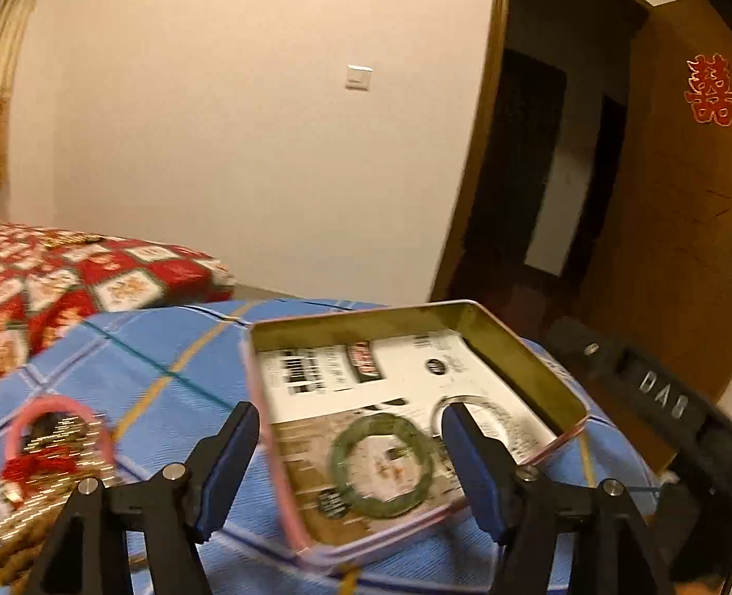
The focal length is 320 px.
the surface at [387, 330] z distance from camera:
261 mm
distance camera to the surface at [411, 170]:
1138 mm
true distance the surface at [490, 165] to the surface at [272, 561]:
2889 mm
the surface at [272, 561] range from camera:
110 mm
